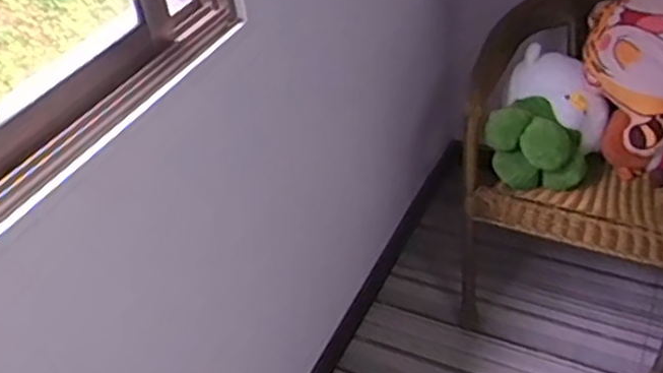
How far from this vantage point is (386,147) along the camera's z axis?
2026mm

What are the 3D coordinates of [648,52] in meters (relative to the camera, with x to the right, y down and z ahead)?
(0.667, -0.282, 1.456)

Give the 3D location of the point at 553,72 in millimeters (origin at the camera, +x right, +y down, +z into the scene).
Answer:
(498, -255, 1558)

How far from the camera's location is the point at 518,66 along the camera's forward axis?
1.586 m

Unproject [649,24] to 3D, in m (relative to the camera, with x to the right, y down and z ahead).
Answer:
(0.675, -0.343, 1.468)

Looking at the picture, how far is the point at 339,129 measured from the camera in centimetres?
201.5

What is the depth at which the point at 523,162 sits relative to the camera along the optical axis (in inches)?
60.46

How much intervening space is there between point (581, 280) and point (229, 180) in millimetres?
987

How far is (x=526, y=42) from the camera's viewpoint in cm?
168.7

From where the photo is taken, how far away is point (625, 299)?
175.4cm

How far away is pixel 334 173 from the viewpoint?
202.1 centimetres

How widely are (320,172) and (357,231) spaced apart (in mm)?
200

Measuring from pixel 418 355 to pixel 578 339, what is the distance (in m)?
0.389

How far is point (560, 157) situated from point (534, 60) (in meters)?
0.246

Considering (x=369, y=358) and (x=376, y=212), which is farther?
(x=376, y=212)

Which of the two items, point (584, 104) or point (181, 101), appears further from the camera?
point (181, 101)

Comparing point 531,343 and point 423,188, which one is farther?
point 423,188

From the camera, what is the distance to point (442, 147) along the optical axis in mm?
2061

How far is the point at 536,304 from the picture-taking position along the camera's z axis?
1791 millimetres

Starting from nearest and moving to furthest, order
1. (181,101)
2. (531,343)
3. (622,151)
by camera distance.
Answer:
(622,151)
(531,343)
(181,101)

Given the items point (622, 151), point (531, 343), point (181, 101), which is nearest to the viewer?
point (622, 151)

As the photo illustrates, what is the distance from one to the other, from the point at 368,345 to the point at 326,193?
0.474m

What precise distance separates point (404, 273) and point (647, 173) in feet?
2.213
